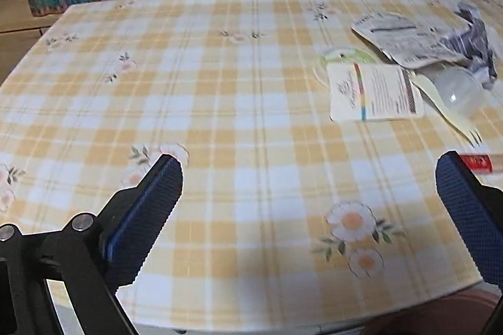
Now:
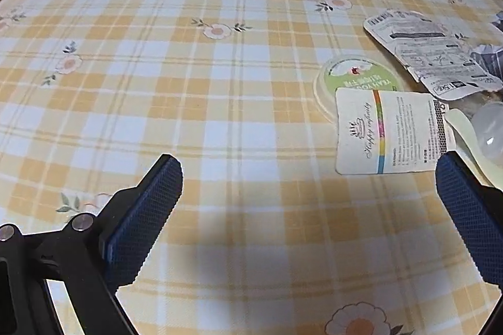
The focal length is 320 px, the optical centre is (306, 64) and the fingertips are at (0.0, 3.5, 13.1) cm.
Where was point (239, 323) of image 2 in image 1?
[264, 216]
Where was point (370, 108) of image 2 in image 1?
[352, 75]
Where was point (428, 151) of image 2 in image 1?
[399, 104]
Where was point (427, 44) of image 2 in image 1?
[401, 34]
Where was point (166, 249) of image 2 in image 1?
[212, 171]
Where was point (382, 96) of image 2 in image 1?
[360, 67]
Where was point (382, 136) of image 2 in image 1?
[362, 94]
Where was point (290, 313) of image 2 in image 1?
[301, 208]
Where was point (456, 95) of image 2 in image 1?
[419, 64]
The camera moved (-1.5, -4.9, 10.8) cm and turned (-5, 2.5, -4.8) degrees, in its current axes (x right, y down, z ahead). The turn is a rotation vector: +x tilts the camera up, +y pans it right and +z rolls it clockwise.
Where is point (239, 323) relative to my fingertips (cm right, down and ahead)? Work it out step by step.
Match in image 1: (264, 216)
Lens distortion: too large to triangulate
Depth by eye ≈ 13.3 cm
Right of the camera ≈ -3.8 cm
Down from the camera ≈ 14.6 cm
Offset = (right, down, depth) − fingertips = (-3.8, 14.6, 13.3) − (0.0, 3.5, 13.1) = (-3.8, 11.1, 0.2) cm
If I closed now, would that point be between the fingertips? no
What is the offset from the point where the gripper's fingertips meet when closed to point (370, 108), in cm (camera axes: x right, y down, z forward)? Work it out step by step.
Match in image 1: (352, 75)
Lens distortion: small
Corrected for the turn = (352, 75) rotated by (5, -2.5, 4.8) degrees = (338, 50)
Parallax in y = 50 − 108 = -58 px
Pixels from centre = 50 − 64 = -14 px
Depth = (focal length × move down − pixels from centre × move ahead) / parallax = (320 × (-4.9) − (-14) × 10.8) / (-58) = (-1568 − (-151.2)) / (-58) = -1416.8 / (-58) = 24.4 cm
Right of the camera ≈ 5.0 cm
Down from the camera ≈ 3.5 cm
Offset = (right, down, depth) − fingertips = (5.0, 3.5, 24.4) − (0.0, 3.5, 13.1) = (5.0, 0.0, 11.3) cm
If I closed now, would that point be between the fingertips? no
